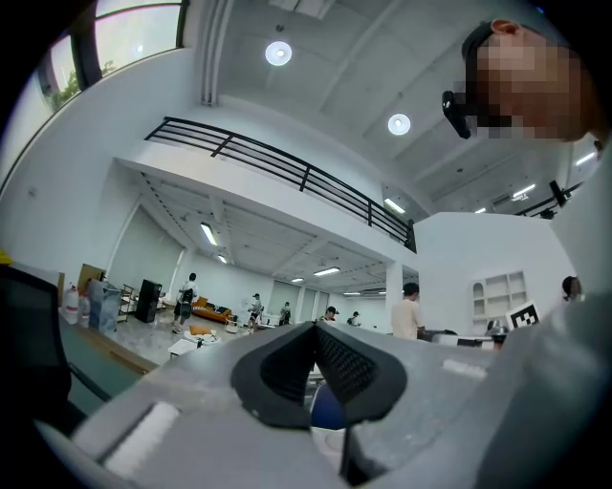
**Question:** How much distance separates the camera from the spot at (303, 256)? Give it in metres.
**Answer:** Looks like 3.337 m.

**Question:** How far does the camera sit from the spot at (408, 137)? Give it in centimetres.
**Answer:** 295.0 cm or so.

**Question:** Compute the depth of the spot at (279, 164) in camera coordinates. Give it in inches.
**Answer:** It's 90.1 in away.

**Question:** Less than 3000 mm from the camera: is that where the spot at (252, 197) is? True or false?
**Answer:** True.

